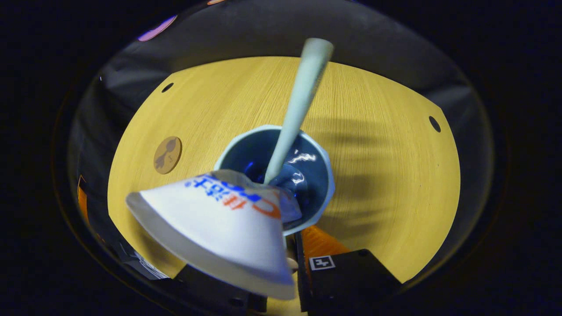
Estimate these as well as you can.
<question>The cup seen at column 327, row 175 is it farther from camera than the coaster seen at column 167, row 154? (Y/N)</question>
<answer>N</answer>
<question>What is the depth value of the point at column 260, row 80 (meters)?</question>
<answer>Around 0.256 meters.</answer>
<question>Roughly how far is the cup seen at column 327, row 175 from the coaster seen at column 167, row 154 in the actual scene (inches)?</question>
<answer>It's about 10.9 inches.</answer>
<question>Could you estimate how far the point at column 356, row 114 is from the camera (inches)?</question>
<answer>8.2 inches or so.</answer>
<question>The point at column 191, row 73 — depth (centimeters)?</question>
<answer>32.1 centimeters from the camera.</answer>
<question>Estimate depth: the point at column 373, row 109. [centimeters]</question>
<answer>Close to 21.1 centimeters.</answer>
